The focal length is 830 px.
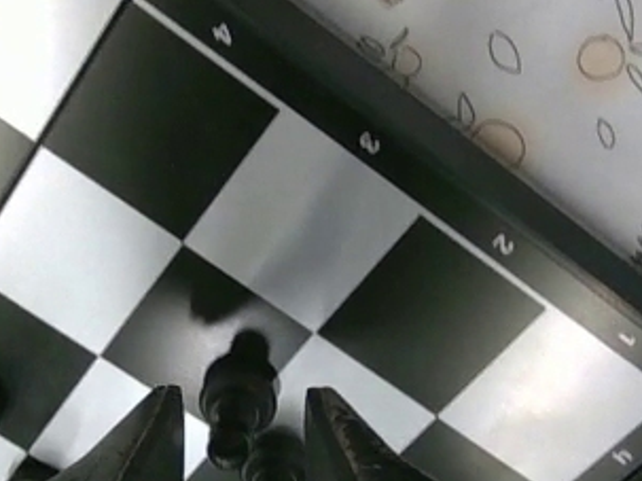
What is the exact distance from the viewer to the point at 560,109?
164mm

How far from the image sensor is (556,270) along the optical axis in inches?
6.25

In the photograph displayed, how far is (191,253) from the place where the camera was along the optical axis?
0.518 ft

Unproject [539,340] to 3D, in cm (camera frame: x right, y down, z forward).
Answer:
(4.2, 2.0, 16.4)

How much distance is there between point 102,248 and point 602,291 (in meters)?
0.095

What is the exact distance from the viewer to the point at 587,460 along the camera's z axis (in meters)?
0.175

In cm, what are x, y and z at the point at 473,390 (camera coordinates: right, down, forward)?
(3.1, 3.0, 16.9)

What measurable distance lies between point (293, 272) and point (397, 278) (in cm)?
2.0

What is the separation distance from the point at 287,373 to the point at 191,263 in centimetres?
3.0

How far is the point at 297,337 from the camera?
164mm

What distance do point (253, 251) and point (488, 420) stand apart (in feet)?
0.197

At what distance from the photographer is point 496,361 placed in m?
0.166

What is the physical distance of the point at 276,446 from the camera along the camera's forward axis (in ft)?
0.564

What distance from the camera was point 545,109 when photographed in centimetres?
16.4

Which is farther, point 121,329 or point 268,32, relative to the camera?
point 121,329

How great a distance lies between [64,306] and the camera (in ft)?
0.533

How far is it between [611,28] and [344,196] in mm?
57

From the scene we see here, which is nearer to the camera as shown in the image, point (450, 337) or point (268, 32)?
point (268, 32)

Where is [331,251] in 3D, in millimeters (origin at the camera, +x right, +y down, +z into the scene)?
(2, 2, 157)
